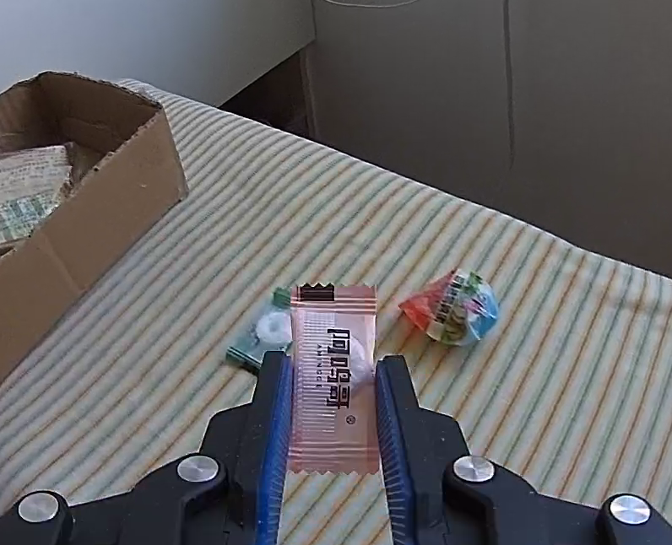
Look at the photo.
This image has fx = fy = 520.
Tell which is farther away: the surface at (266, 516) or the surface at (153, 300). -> surface at (153, 300)
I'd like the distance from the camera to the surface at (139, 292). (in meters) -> 0.271
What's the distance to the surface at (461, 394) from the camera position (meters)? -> 0.222
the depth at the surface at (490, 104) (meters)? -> 0.606
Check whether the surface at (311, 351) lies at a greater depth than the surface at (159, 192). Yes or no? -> no
